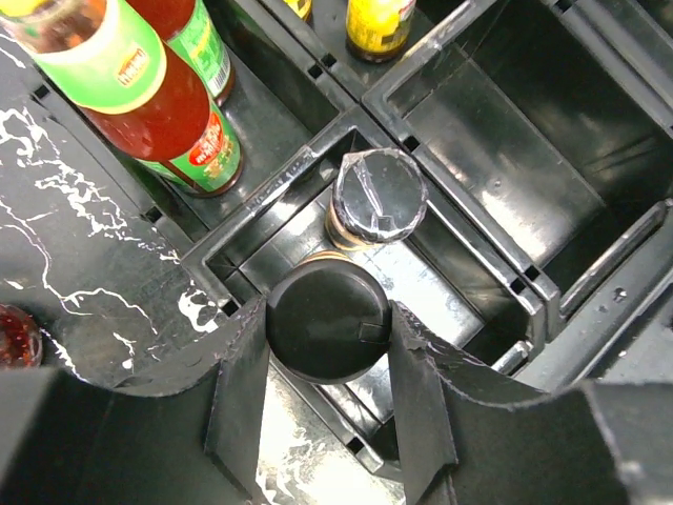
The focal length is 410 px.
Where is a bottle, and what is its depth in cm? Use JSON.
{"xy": [141, 95], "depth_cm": 15.4}
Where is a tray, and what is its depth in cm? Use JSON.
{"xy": [512, 118], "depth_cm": 28.8}
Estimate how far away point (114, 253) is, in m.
0.282
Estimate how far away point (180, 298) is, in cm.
28.0
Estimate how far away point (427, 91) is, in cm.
27.1
